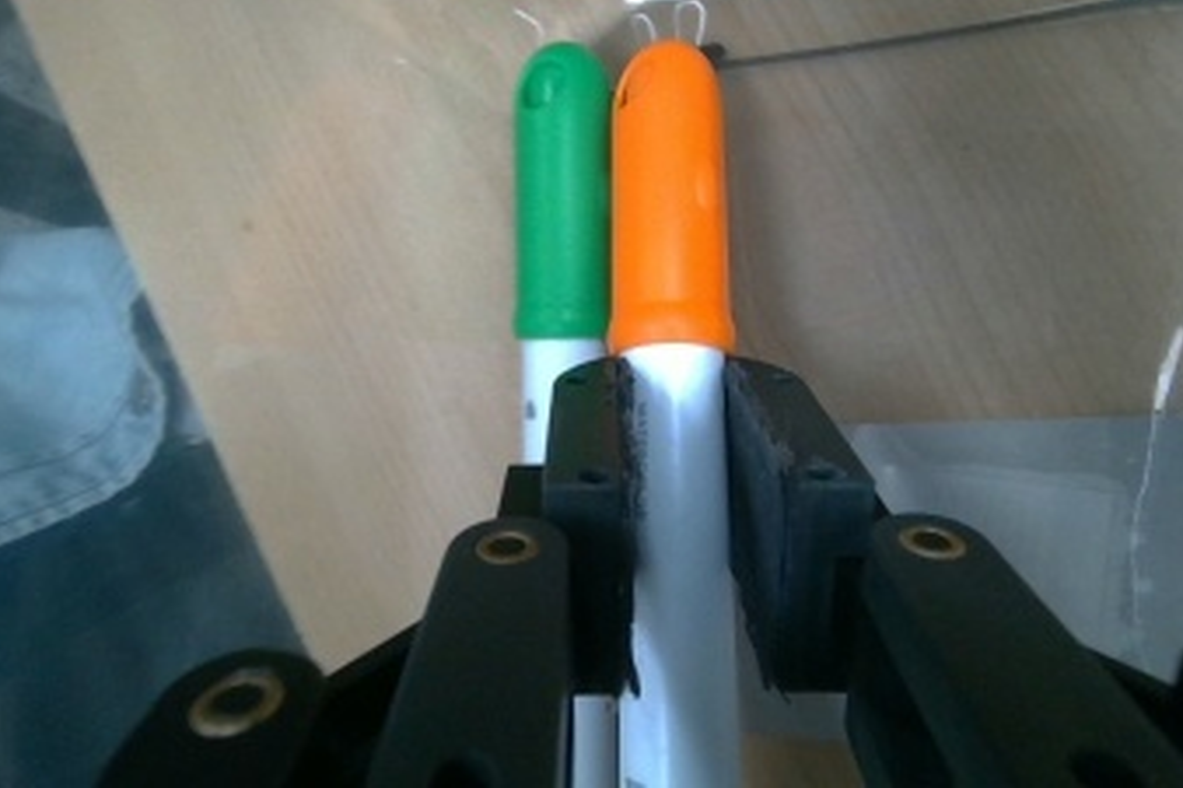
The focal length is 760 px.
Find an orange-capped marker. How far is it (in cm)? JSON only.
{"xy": [666, 103], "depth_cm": 9.4}
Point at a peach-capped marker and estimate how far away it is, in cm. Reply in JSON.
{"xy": [666, 306], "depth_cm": 9.1}
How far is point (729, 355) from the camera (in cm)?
9.5
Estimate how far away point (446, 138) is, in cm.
14.5
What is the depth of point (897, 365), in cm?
12.1
